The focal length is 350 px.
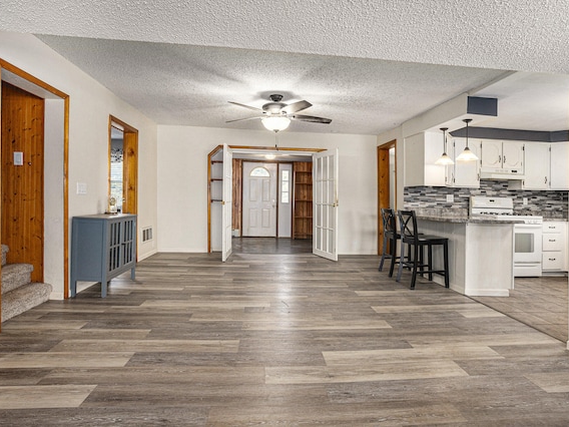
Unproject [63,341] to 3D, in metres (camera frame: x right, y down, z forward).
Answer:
(-1.52, 0.88, 2.47)

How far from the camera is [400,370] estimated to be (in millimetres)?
2069

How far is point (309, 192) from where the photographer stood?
9.93 metres

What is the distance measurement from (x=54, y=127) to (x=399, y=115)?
453 centimetres

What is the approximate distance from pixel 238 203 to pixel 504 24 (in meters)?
8.17

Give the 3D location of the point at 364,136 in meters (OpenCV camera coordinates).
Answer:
(1.59, -1.53, 7.04)

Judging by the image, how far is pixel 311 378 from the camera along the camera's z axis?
1.97 metres

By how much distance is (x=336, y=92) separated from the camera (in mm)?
4419

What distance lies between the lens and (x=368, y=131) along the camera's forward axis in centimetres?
671

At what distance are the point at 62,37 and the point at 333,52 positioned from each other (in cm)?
240

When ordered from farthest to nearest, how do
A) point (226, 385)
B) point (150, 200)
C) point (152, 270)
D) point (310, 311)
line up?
point (150, 200) → point (152, 270) → point (310, 311) → point (226, 385)

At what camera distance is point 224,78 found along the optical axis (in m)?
3.98

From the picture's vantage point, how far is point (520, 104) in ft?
14.5

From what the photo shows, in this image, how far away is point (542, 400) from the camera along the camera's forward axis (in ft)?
5.79

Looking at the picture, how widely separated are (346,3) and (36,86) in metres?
2.86

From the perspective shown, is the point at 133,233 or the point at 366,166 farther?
the point at 366,166

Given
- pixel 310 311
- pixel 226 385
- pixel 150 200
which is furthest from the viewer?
pixel 150 200

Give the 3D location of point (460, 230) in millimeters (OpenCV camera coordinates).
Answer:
(1974, 185, 3935)

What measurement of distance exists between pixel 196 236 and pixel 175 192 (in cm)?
90

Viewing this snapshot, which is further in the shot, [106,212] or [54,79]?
[106,212]

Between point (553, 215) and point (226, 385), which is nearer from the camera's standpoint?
point (226, 385)

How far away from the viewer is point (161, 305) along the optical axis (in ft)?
11.0

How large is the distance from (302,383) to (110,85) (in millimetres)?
4095
